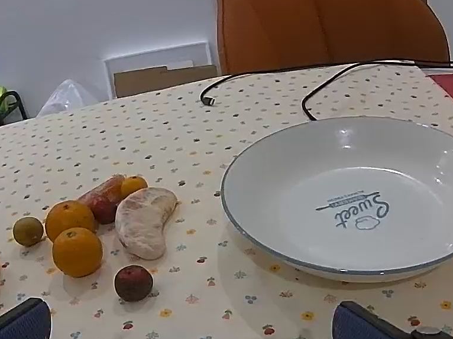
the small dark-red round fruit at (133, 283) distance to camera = 0.288 m
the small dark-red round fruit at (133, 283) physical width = 0.027 m
